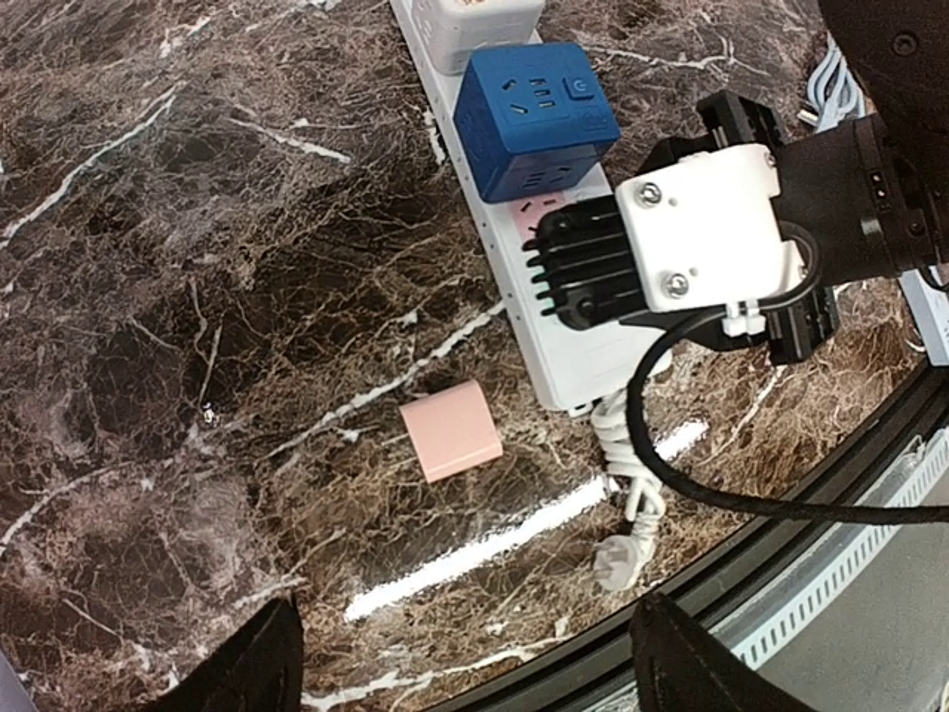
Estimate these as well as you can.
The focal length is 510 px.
- For the small pink wall-charger block and the blue cube-shaped multi-socket adapter, whose distance to the camera is larger?
Options: the small pink wall-charger block | the blue cube-shaped multi-socket adapter
- the small pink wall-charger block
- Find the true width of the small pink wall-charger block.
Options: 2.7 in | 0.6 in | 1.0 in | 1.7 in
- 1.7 in
- How far would I have to move to get from the small pink wall-charger block seen at (450, 430) to the blue cube-shaped multi-socket adapter seen at (536, 95) in a straight line?
Options: 6.5 in | 9.1 in
- 6.5 in
